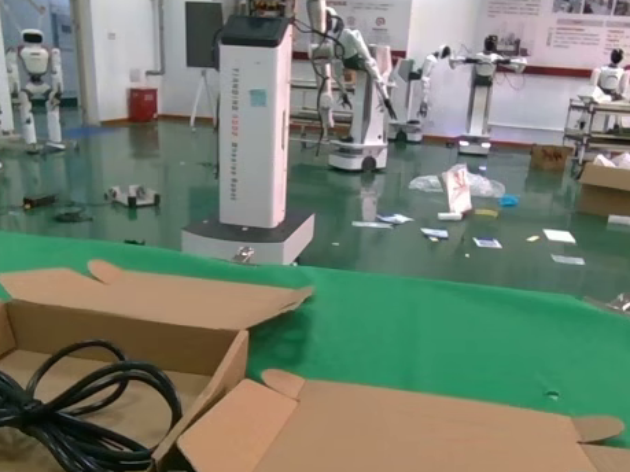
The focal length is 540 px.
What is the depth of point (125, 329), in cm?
51.0
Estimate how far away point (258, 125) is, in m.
2.49
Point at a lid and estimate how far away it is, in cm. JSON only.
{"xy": [151, 297], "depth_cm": 63.5}
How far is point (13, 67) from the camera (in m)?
5.42
